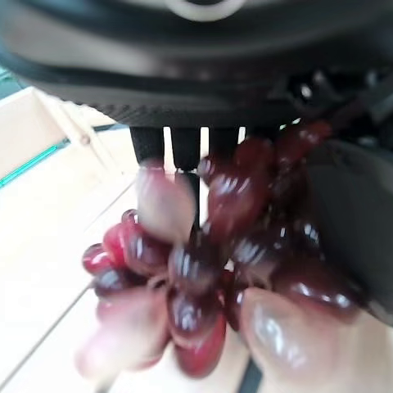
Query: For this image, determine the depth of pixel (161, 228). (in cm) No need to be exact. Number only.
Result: 9
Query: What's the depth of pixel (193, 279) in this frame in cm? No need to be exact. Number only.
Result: 8
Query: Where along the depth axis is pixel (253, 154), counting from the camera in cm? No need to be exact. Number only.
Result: 9
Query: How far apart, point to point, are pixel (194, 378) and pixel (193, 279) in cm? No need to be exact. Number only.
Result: 7
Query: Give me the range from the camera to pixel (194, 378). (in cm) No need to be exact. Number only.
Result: 12
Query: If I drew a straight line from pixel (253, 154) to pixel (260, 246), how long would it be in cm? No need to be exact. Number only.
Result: 3
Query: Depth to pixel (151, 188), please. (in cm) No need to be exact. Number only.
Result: 9
